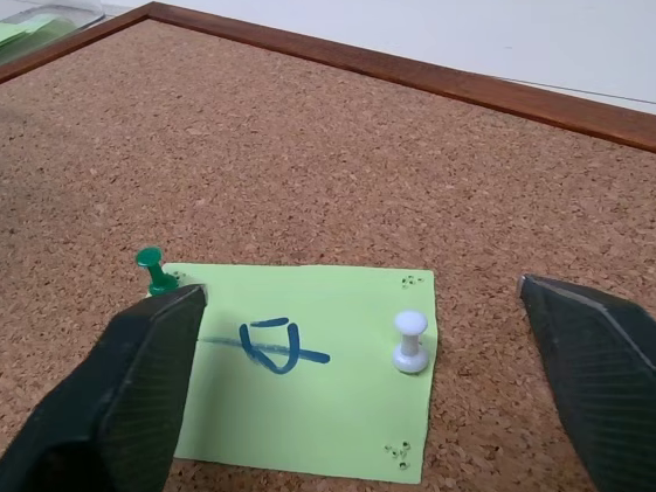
The camera depth at the square green note at pixel (303,366) is 10.3 cm.
Of the two, pixel (8,96) and pixel (255,284), the farther is pixel (8,96).
Relative to the camera, pixel (197,43) sits at a depth of 24.6 cm.
Of pixel (539,275) and pixel (305,459), the one sitting further away is pixel (539,275).
The range from the camera to pixel (297,49) is 22.1 cm.
Pixel (197,43) lies at a distance from the square green note at pixel (303,366) of about 20.8 cm.
